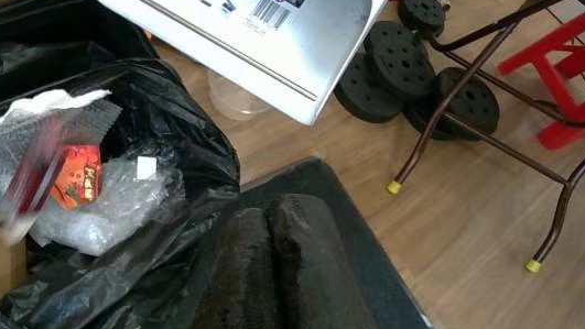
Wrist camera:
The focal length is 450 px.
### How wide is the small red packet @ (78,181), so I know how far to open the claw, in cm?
5.7 centimetres

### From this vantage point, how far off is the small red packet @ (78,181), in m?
0.628 metres

